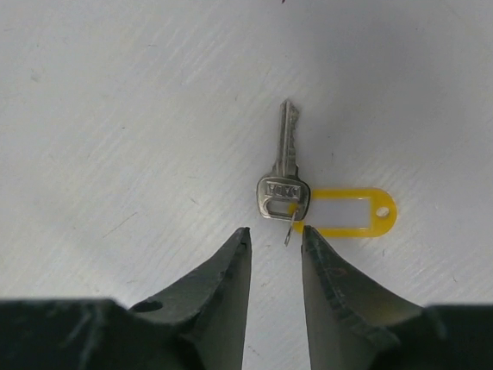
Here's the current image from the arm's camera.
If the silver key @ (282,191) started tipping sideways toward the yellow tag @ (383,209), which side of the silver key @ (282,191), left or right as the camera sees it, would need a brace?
right
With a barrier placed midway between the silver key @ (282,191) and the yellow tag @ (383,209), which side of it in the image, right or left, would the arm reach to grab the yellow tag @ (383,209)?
right
